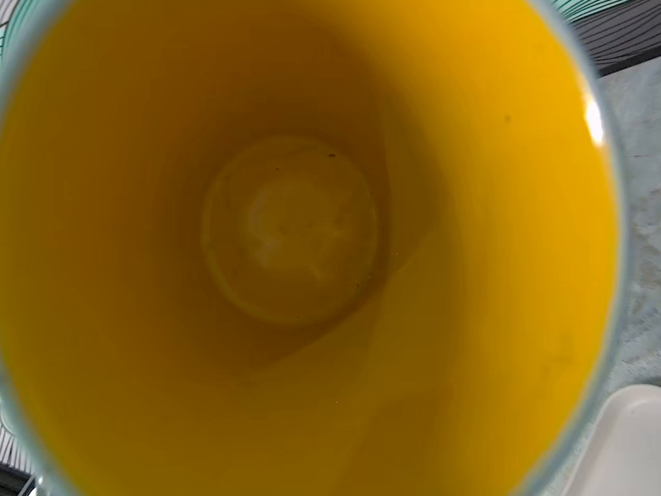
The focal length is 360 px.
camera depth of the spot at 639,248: 0.392 m
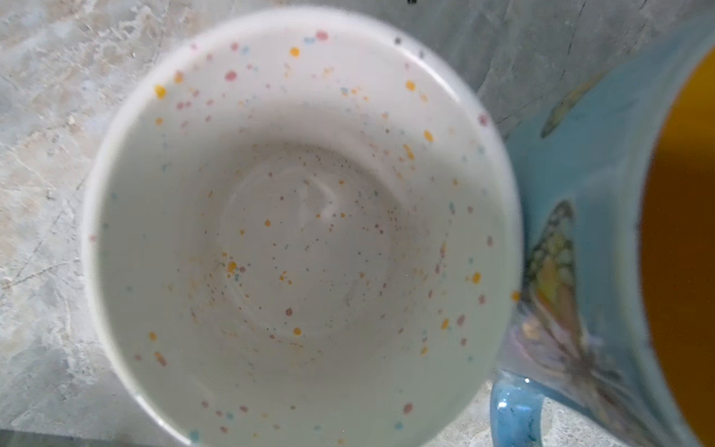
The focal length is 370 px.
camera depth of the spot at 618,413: 0.071 m
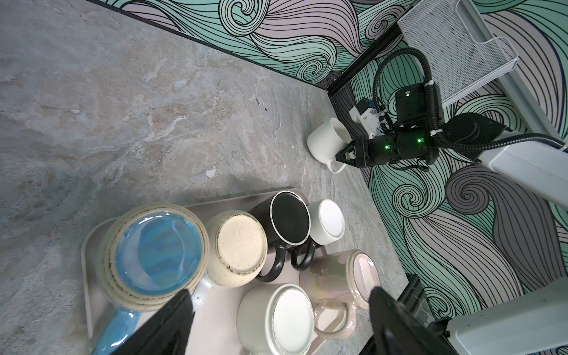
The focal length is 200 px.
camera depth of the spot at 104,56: 0.320 m
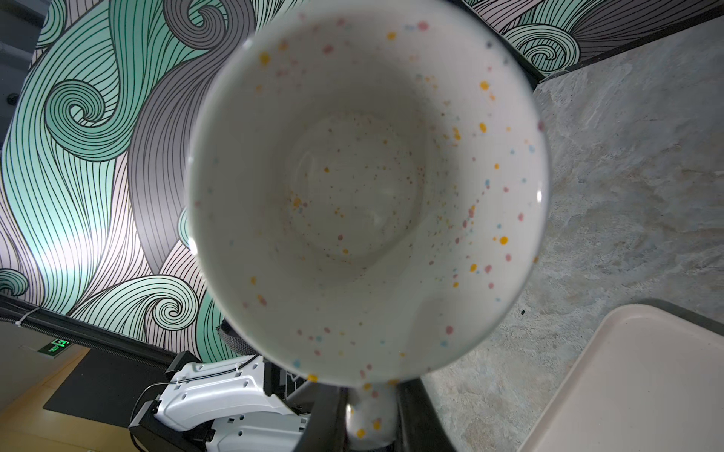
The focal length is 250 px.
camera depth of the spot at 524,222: 0.064 m
